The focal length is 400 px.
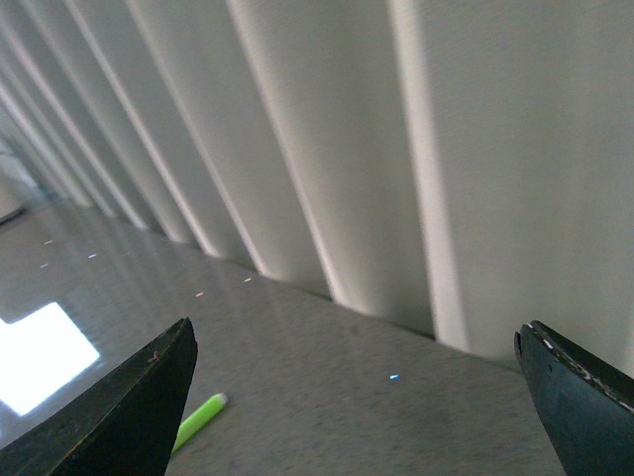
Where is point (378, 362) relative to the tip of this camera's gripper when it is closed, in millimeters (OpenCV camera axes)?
(56, 101, 306)

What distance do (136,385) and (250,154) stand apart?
1.310 feet

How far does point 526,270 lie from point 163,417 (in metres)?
0.313

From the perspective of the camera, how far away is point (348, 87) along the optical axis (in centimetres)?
33.1

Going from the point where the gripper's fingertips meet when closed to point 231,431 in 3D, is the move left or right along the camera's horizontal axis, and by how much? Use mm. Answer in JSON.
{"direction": "left", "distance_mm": 93}

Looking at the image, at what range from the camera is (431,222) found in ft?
0.978

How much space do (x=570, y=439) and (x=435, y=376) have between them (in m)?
0.310

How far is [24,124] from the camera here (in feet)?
3.257

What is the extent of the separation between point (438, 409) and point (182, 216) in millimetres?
536

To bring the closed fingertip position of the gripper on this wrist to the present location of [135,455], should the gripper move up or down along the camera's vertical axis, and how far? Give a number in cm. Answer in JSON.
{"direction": "down", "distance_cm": 1.8}

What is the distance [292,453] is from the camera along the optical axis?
348mm

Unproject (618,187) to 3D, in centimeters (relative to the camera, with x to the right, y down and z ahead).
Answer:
(19.8, -3.6, 25.7)

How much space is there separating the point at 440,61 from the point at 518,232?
0.145 meters

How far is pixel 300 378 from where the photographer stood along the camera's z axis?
41.9 centimetres

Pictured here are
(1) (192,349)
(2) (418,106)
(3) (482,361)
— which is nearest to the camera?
(1) (192,349)

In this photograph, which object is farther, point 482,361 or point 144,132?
point 144,132

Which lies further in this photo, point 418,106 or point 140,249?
point 140,249

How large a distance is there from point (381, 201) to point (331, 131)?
0.088 metres

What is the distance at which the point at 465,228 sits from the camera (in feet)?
0.973

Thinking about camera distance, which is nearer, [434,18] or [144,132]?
[434,18]

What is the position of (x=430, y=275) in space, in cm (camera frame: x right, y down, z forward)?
(9.8, 2.8, 34.2)

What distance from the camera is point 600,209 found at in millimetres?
276

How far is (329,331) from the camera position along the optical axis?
46.6 centimetres

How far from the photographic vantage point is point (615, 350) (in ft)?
1.032

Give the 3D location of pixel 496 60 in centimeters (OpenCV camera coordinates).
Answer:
(10.7, -10.8, 23.3)

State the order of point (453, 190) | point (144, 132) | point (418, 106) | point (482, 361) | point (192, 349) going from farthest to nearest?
point (144, 132), point (482, 361), point (453, 190), point (418, 106), point (192, 349)

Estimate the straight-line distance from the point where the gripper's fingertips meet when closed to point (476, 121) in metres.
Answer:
0.205
